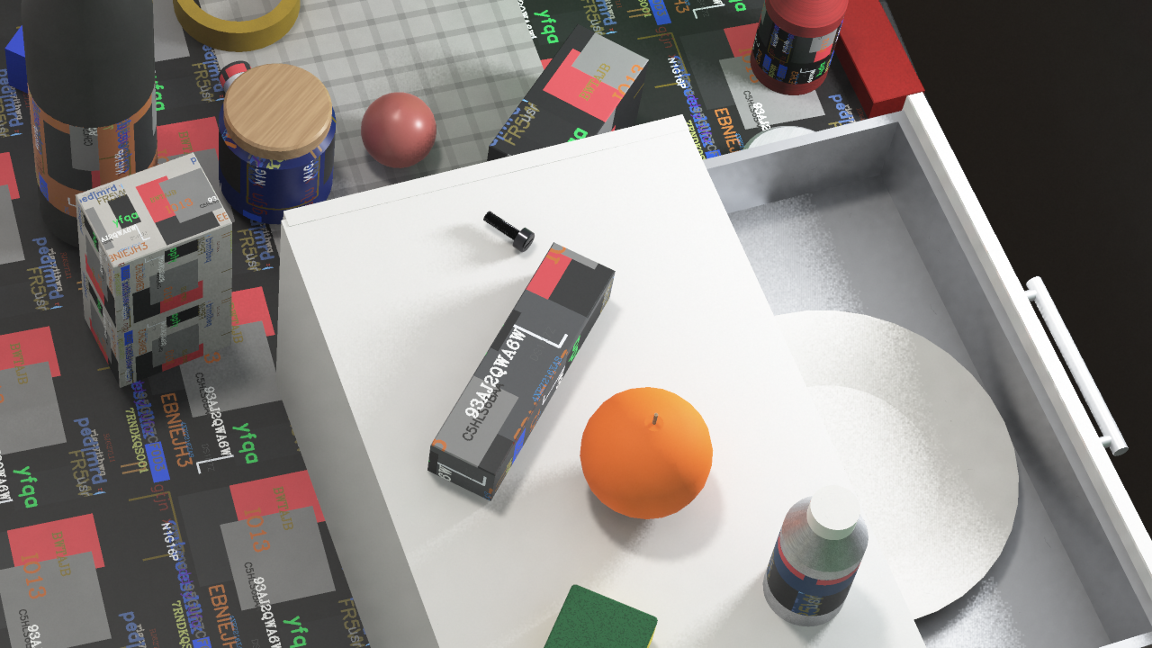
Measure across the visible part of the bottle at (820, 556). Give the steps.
Real size ≈ 5.2 cm
Edges: (777, 539), (857, 571)
Apparent size = √((857 − 777)² + (571 − 539)²) = 86 px
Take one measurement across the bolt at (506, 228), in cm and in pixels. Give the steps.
Real size ≈ 3.8 cm
Edges: (485, 214), (530, 244)
Apparent size = √((530 − 485)² + (244 − 214)²) = 54 px
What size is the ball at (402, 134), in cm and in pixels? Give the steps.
Real size ≈ 5.6 cm
Edges: (371, 103), (425, 156)
Apparent size = √((425 − 371)² + (156 − 103)²) = 76 px
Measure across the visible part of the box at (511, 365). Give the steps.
Real size ≈ 4.9 cm
Edges: (487, 351), (555, 390)
Apparent size = √((555 − 487)² + (390 − 351)²) = 78 px
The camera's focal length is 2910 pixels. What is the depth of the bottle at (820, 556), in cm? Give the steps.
Distance = focal length × real size / apparent size = 2910 × 5.2 / 86 = 176.0 cm
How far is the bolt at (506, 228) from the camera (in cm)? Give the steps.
Distance = focal length × real size / apparent size = 2910 × 3.8 / 54 = 204.8 cm
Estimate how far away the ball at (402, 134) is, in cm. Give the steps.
Distance = focal length × real size / apparent size = 2910 × 5.6 / 76 = 214.4 cm
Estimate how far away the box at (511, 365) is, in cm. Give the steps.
Distance = focal length × real size / apparent size = 2910 × 4.9 / 78 = 182.8 cm
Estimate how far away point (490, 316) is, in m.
1.892
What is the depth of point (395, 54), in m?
2.255
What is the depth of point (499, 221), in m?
1.917
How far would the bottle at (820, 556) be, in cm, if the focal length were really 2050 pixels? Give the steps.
Distance = focal length × real size / apparent size = 2050 × 5.2 / 86 = 124.0 cm
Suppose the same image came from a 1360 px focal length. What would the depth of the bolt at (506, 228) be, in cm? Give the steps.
Distance = focal length × real size / apparent size = 1360 × 3.8 / 54 = 95.7 cm
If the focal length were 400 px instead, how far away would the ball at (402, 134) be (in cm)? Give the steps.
Distance = focal length × real size / apparent size = 400 × 5.6 / 76 = 29.5 cm
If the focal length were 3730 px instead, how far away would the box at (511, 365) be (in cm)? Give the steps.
Distance = focal length × real size / apparent size = 3730 × 4.9 / 78 = 234.3 cm
